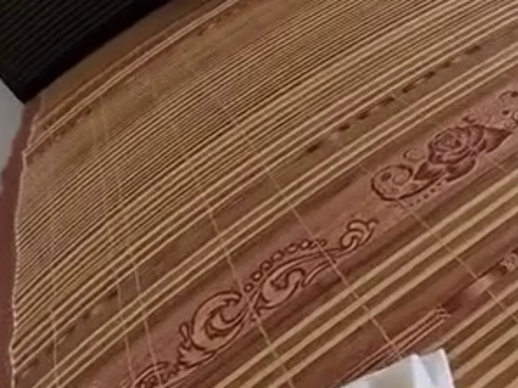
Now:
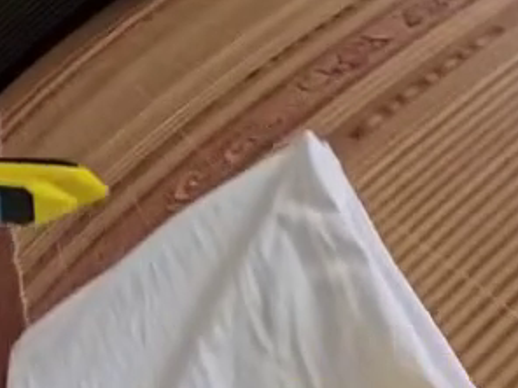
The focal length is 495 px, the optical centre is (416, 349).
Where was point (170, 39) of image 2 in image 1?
[225, 64]
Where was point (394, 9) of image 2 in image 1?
[512, 76]
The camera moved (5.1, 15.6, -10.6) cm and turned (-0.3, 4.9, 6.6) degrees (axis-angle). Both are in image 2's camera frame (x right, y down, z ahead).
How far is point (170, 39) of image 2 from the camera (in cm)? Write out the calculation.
Match in image 1: (225, 64)
Lens distortion: too large to triangulate
Depth ≈ 68.3 cm
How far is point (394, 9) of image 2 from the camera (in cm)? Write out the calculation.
Match in image 1: (512, 76)
Lens distortion: too large to triangulate
Depth ≈ 52.7 cm
